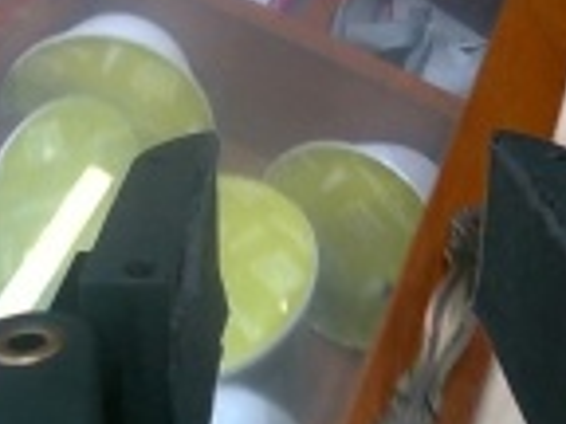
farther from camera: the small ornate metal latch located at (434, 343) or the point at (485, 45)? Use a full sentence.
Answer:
Out of the small ornate metal latch located at (434, 343) and the point at (485, 45), the one further from the camera is the point at (485, 45).
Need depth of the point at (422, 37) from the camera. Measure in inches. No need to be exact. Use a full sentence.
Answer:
Looking through the camera, the point at (422, 37) is about 9 in away.
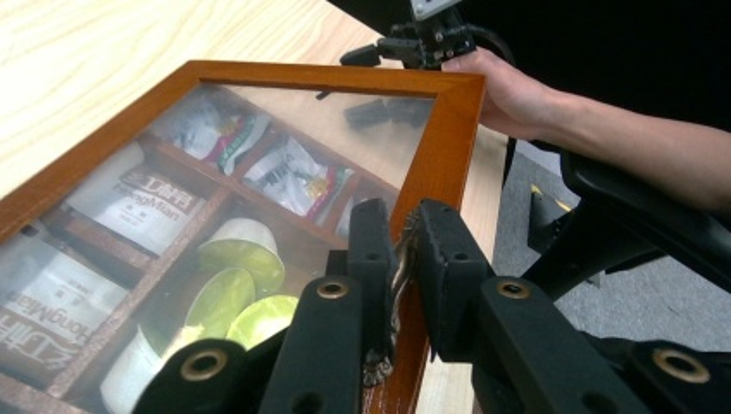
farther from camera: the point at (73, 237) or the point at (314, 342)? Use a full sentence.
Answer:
Out of the point at (73, 237) and the point at (314, 342), the one further from the camera is the point at (73, 237).
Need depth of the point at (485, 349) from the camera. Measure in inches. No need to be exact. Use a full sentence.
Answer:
Looking through the camera, the point at (485, 349) is about 3 in away.
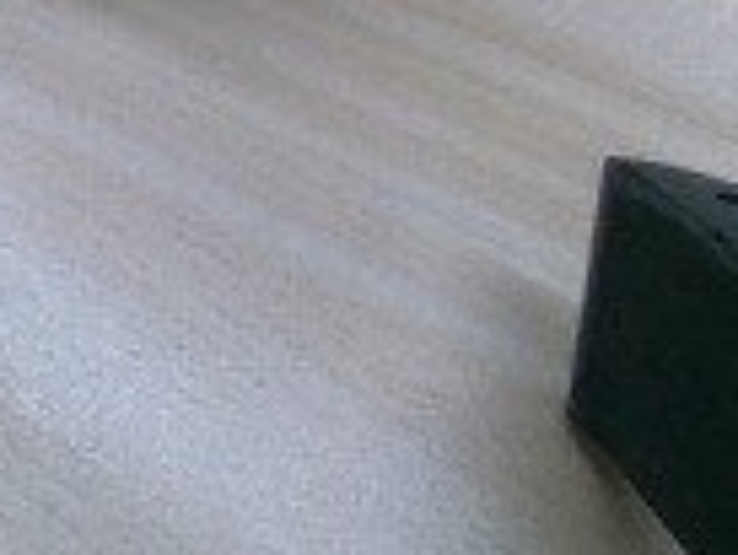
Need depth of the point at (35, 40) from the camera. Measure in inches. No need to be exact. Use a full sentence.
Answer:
Looking through the camera, the point at (35, 40) is about 5 in away.
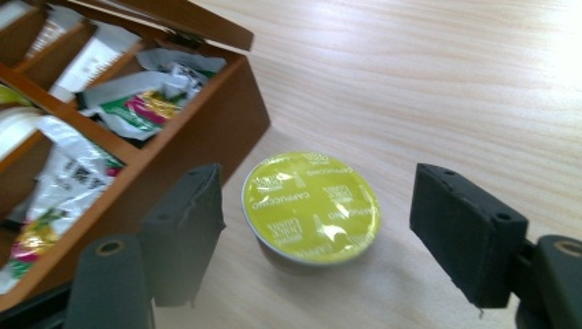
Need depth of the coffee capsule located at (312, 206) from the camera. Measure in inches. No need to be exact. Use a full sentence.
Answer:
Looking through the camera, the coffee capsule located at (312, 206) is about 4 in away.
